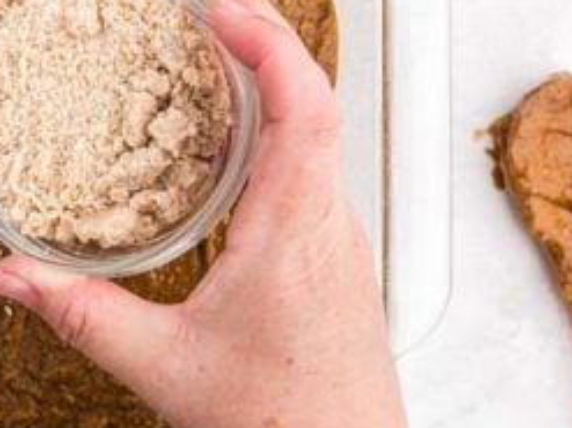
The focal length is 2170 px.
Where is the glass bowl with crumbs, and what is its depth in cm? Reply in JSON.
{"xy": [107, 126], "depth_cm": 60.8}
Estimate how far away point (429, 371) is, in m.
0.709
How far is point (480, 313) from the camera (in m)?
0.709
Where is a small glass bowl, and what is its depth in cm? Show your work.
Position in the image: (204, 204)
Edge pixels: (26, 255), (235, 58)
Size in pixels = sqrt((235 - 26)^2 + (255 - 58)^2) = 287 px
Real size: about 8.1 cm
Distance from the camera = focal length * real size / size in pixels = 2170 * 8.1 / 287 = 61.2 cm
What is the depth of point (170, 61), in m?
0.612
